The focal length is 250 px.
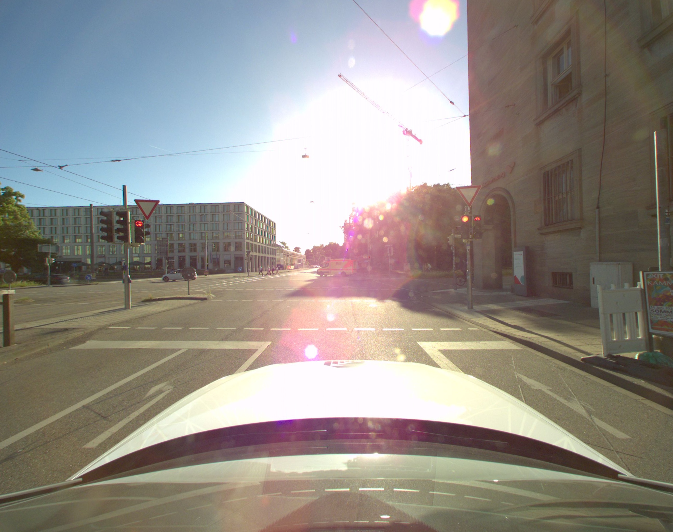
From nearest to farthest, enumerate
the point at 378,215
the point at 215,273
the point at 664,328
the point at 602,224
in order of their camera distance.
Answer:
1. the point at 664,328
2. the point at 602,224
3. the point at 378,215
4. the point at 215,273

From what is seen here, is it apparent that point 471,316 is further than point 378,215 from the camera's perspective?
No

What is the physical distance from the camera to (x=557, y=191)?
8.66 meters

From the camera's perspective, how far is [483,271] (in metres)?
13.6

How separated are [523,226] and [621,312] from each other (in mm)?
7873

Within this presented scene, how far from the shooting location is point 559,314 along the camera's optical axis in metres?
6.74

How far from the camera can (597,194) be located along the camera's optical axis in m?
7.35

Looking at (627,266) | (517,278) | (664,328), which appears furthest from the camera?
(517,278)

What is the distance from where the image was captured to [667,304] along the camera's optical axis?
3.47m

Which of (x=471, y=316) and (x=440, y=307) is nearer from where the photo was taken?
(x=471, y=316)

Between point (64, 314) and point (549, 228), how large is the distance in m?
17.3

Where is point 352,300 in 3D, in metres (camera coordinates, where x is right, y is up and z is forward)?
(0.52, -1.62, 11.43)

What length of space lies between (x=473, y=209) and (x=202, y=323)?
1432 centimetres

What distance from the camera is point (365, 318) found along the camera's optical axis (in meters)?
7.52

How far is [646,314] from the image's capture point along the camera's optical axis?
362cm

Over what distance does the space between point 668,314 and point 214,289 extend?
19616mm

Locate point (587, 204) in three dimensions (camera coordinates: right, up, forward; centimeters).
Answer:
(748, 180, 765)

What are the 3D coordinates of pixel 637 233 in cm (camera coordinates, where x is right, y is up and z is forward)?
(750, 79, 638)

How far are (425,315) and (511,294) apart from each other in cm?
497

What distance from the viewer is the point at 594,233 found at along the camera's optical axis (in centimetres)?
746

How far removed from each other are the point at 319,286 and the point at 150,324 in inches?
475

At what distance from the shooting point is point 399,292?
14.8 m

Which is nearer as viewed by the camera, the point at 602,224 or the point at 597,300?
the point at 597,300
